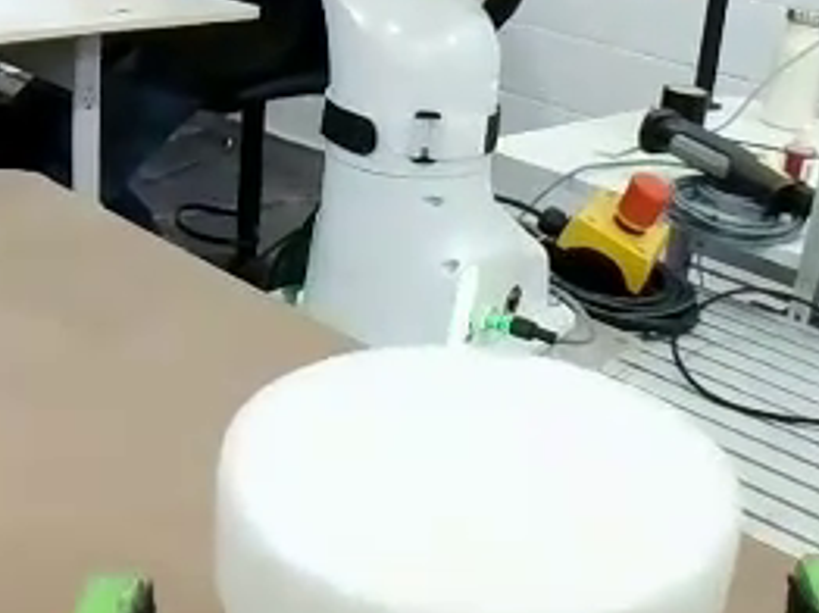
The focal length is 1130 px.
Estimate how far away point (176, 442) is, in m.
0.418
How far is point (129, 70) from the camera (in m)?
2.094
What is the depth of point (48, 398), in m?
0.438
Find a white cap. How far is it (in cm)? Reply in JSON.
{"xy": [470, 539], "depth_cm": 9.6}
